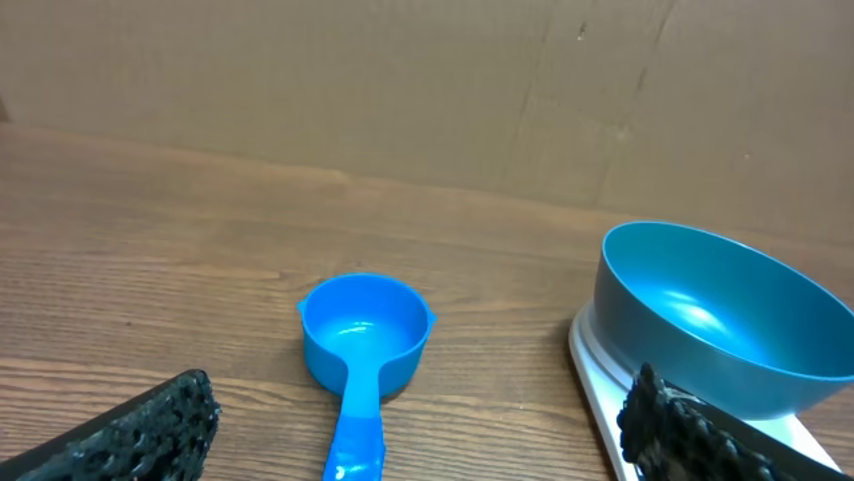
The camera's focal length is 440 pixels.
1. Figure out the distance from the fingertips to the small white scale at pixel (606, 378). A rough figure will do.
26 centimeters.
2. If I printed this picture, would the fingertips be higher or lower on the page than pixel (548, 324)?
Lower.
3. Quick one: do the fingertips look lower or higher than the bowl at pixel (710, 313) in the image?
Lower.
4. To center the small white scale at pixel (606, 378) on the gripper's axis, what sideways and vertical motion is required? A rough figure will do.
Right by 13 centimeters / down by 15 centimeters.
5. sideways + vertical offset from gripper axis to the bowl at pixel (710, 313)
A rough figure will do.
Right by 24 centimeters / down by 14 centimeters.
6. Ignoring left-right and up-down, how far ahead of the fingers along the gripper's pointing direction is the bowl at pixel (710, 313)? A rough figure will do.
23 centimeters.
